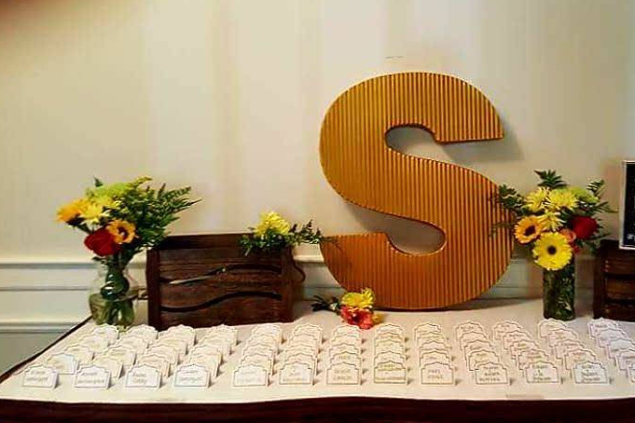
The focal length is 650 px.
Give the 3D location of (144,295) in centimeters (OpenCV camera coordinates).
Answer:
(-39, 19, 148)

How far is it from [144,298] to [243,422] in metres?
0.54

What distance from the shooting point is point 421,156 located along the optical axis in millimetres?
1552

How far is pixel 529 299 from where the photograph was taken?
159cm

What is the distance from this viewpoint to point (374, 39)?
155cm

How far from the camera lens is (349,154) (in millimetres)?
1488

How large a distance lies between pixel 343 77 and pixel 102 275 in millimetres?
715

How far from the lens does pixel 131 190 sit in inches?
54.9

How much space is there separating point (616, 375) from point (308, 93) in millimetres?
902

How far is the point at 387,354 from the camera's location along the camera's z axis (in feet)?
3.81

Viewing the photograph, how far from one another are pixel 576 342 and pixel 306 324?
53 centimetres

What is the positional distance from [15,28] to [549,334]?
1.41m

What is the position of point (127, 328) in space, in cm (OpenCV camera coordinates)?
(-40, 25, 138)

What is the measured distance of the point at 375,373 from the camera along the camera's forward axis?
1106mm

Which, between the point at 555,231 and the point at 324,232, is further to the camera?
the point at 324,232

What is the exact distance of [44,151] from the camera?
163cm

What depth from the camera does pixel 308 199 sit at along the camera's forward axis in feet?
5.26

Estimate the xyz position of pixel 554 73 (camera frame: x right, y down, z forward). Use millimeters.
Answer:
(560, -327, 1535)

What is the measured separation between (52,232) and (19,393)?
633mm

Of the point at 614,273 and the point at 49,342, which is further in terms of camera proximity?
the point at 49,342
